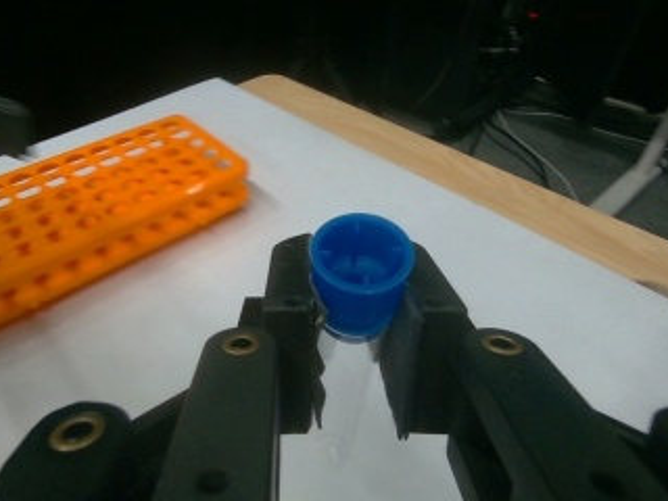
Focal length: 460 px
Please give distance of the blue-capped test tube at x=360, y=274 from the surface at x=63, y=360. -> 273mm
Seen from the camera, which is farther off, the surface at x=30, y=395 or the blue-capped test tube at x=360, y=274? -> The surface at x=30, y=395
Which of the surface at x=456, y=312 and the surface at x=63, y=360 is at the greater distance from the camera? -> The surface at x=63, y=360
